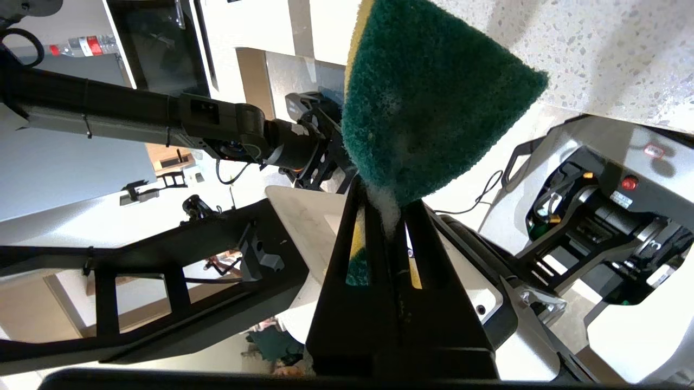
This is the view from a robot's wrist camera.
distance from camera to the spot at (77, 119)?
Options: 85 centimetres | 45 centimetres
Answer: 45 centimetres
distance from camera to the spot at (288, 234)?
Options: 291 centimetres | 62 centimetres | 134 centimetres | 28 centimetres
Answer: 28 centimetres
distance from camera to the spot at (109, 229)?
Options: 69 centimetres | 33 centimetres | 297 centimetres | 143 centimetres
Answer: 297 centimetres
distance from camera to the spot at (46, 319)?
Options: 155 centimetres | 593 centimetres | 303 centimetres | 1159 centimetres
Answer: 303 centimetres
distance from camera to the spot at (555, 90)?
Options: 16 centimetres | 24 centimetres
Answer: 24 centimetres
